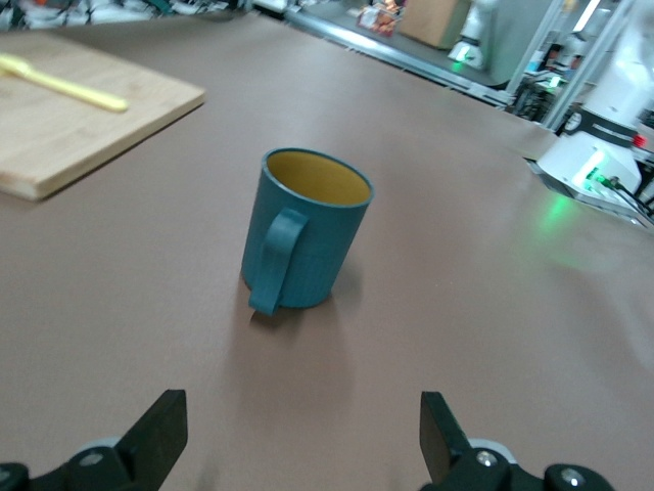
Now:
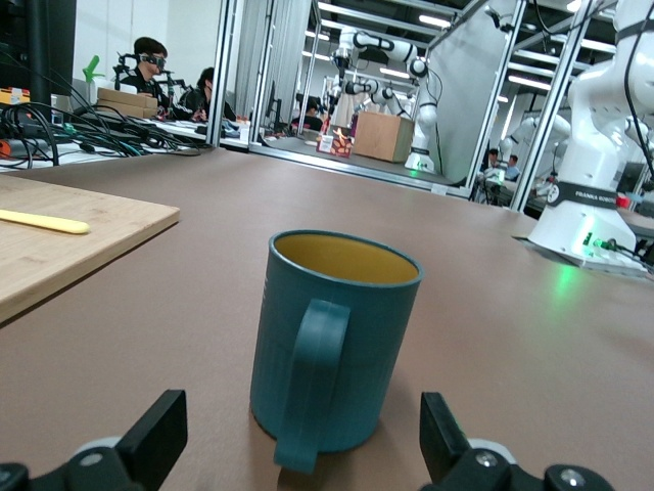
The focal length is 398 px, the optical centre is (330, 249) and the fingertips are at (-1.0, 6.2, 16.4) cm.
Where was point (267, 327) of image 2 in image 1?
[255, 219]
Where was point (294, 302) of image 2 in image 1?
[272, 206]
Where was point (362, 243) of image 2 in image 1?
[338, 164]
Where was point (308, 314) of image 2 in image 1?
[278, 217]
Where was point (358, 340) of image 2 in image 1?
[313, 239]
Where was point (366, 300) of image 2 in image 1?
[320, 214]
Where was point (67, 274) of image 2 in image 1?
[111, 150]
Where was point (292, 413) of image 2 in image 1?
[261, 277]
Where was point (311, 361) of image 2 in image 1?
[274, 248]
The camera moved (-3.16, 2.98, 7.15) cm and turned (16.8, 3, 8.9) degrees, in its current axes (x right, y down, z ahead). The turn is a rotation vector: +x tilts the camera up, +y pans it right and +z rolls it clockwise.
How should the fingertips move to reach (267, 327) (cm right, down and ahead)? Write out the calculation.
In image 1: (255, 219)
Lens distortion: small
With the camera's turn undone = (255, 219) rotated by (-16.8, -3, -8.9) degrees = (236, 351)
Shift in x = 236 − 267 = -31 px
Pixels from centre = 236 − 330 = -94 px
Depth = (focal length × move right − pixels from centre × move ahead) ÷ shift = (398 × (-3.16) − (-94) × 7.15) ÷ (-31) = (-1257.68 − (-672.1)) ÷ (-31) = -585.58 ÷ (-31) = 18.9 cm
Right of the camera = (x − centre x) × depth ÷ focal length = (267 − 330) × 18.9 ÷ 398 = -3.0 cm
Down from the camera = (y − centre y) × depth ÷ focal length = (327 − 249) × 18.9 ÷ 398 = 3.7 cm
From the fingertips = (right, down, depth) − fingertips = (-3.0, 3.7, 18.9) − (-1.0, 6.2, 16.4) = (-2.0, -2.5, 2.5) cm
Between the fingers? no
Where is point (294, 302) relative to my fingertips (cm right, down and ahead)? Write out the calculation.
In image 1: (272, 206)
Lens distortion: small
With the camera's turn undone = (272, 206) rotated by (-16.8, -3, -8.9) degrees = (253, 335)
Shift in x = 253 − 294 = -41 px
Pixels from centre = 253 − 330 = -77 px
Depth = (focal length × move right − pixels from centre × move ahead) ÷ shift = (398 × (-3.16) − (-77) × 7.15) ÷ (-41) = (-1257.68 − (-550.55)) ÷ (-41) = -707.13 ÷ (-41) = 17.2 cm
Right of the camera = (x − centre x) × depth ÷ focal length = (294 − 330) × 17.2 ÷ 398 = -1.6 cm
Down from the camera = (y − centre y) × depth ÷ focal length = (302 − 249) × 17.2 ÷ 398 = 2.3 cm
From the fingertips = (right, down, depth) − fingertips = (-1.6, 2.3, 17.2) − (-1.0, 6.2, 16.4) = (-0.6, -3.9, 0.8) cm
Between the fingers? no
